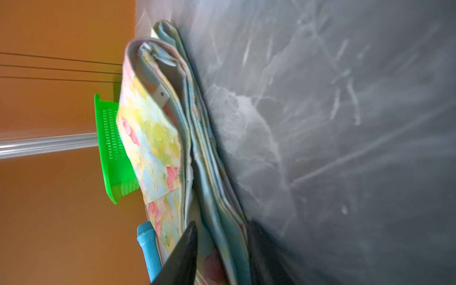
Question: On screen, must the floral cloth @ (167,137) move down or up to reach the green perforated basket @ (121,181)?
Answer: down

Question: To reach the floral cloth @ (167,137), which is stationary, would the green perforated basket @ (121,181) move closer to the camera or farther from the camera?
Answer: closer

Question: Determine whether the green perforated basket @ (121,181) lies to the left or right of the gripper fingers in image coordinates.
Answer: left

Question: Based on this photo, does the floral cloth @ (167,137) appear left of the end effector?
Answer: Yes.

